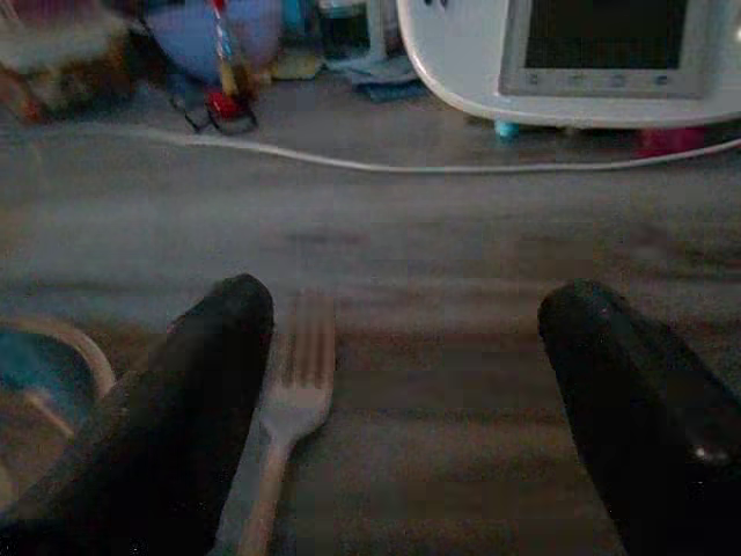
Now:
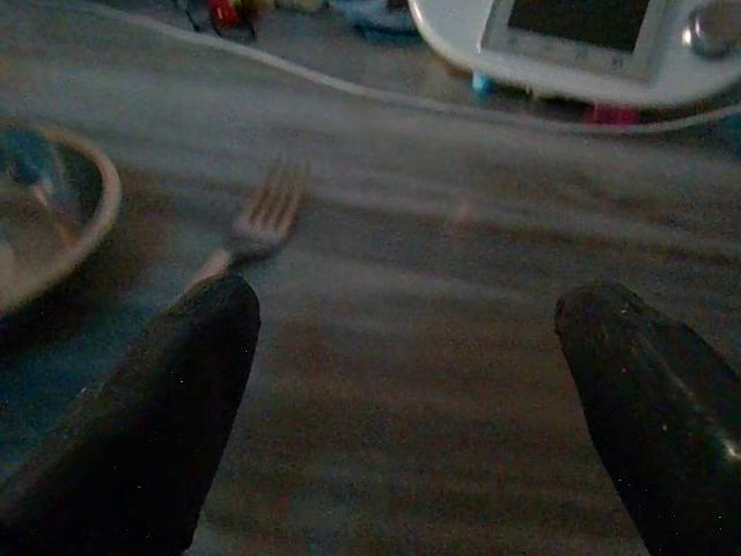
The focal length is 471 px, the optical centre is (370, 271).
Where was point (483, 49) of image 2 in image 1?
[502, 93]
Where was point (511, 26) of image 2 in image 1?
[529, 63]
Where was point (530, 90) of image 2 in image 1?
[564, 129]
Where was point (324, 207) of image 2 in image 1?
[364, 342]
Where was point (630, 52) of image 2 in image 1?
[675, 67]
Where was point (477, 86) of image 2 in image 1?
[502, 134]
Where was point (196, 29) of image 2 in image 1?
[196, 130]
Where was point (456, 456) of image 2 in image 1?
out of view
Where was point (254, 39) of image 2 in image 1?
[256, 126]
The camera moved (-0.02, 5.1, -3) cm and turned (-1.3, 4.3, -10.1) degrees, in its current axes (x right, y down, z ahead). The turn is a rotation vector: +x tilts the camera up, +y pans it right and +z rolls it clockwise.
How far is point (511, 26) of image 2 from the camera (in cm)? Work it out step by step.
Match in image 1: (529, 63)
Lens distortion: small
Without the rotation = (529, 63) rotated by (1.3, -4.3, 10.1) degrees = (526, 83)
Parallax in y = 83 − 26 = 57 px
Pixels from centre = 83 − 271 = -188 px
Depth = (focal length × move down − pixels from centre × move ahead) ÷ parallax = (471 × 5.1 − (-188) × (-3)) ÷ 57 = (2402.1 − 564) ÷ 57 = 1838.1 ÷ 57 = 32.2 cm
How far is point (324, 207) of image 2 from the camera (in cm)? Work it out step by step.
Match in image 1: (364, 342)
Lens distortion: small
Without the rotation = (364, 342) rotated by (1.3, -4.3, 10.1) degrees = (317, 326)
Parallax in y = 326 − 207 = 119 px
Pixels from centre = 326 − 271 = 55 px
Depth = (focal length × move down − pixels from centre × move ahead) ÷ parallax = (471 × 5.1 − 55 × (-3)) ÷ 119 = (2402.1 − (-165)) ÷ 119 = 2567.1 ÷ 119 = 21.6 cm
